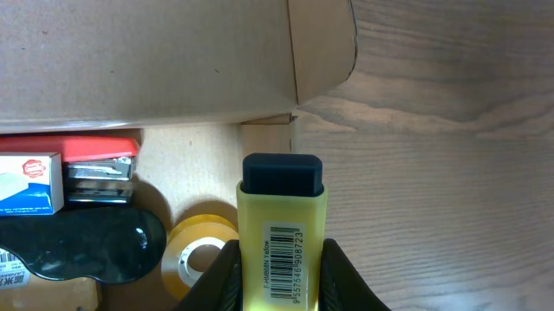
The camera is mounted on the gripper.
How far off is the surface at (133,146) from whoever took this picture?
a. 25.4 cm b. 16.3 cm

b. 16.3 cm

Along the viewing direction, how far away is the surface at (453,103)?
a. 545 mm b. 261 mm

b. 261 mm

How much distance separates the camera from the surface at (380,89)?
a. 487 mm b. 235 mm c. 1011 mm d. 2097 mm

b. 235 mm

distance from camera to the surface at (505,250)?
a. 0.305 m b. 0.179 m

a. 0.305 m

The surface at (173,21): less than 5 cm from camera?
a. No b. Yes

a. No

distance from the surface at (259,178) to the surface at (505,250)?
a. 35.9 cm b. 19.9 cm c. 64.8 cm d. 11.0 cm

a. 35.9 cm

